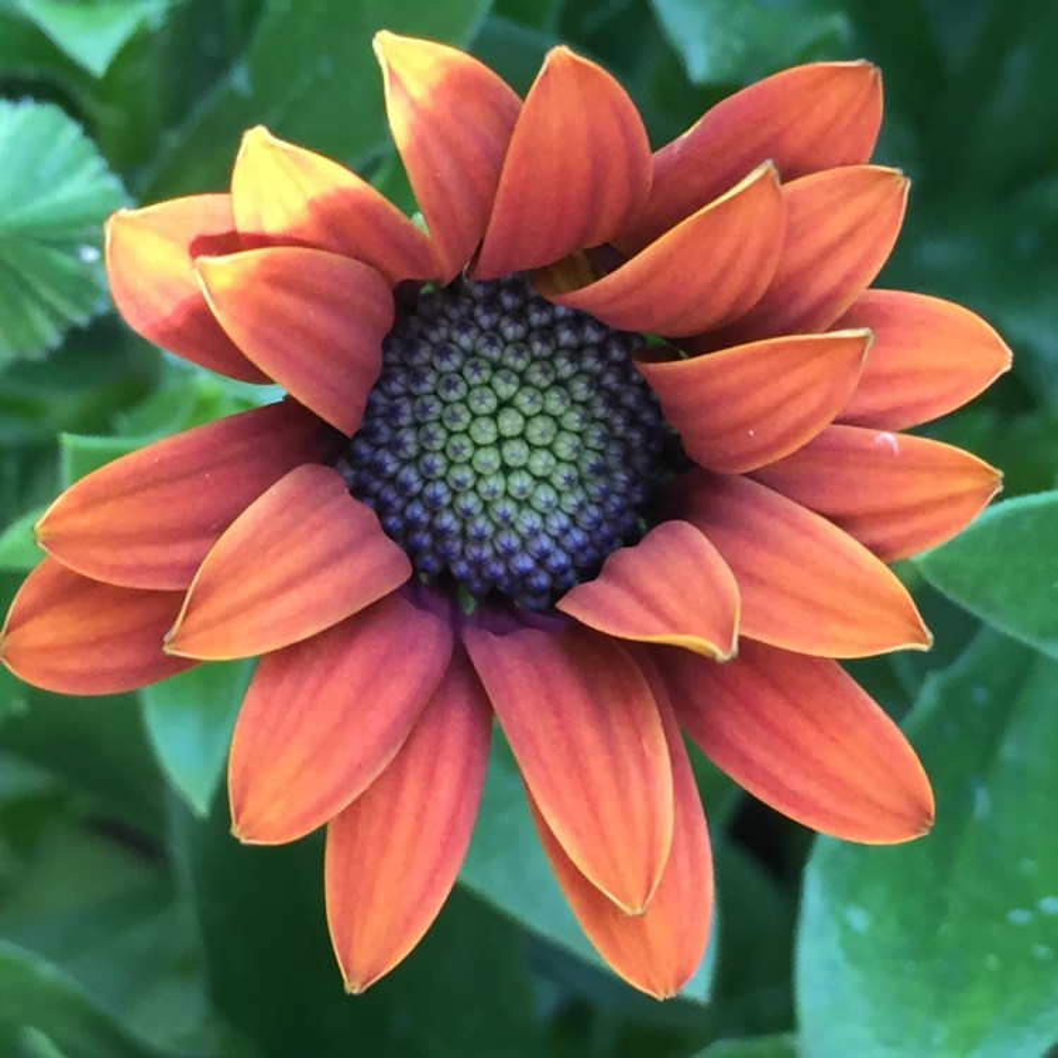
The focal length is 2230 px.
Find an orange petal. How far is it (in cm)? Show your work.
Pixel: (406, 832)
Edge pixels: (347, 988), (471, 672)
Size in pixels = sqrt((471 - 347)^2 + (988 - 672)^2) = 339 px
Real size: about 1.6 cm
Depth = focal length * real size / size in pixels = 2230 * 1.6 / 339 = 10.5 cm
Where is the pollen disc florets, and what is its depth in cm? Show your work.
Pixel: (507, 440)
Edge pixels: (450, 288), (560, 593)
Size in pixels = sqrt((560 - 450)^2 + (593 - 288)^2) = 324 px
Real size: about 1.7 cm
Depth = focal length * real size / size in pixels = 2230 * 1.7 / 324 = 11.7 cm
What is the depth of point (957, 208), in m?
0.161
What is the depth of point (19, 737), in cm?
15.2
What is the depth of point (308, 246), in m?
0.103
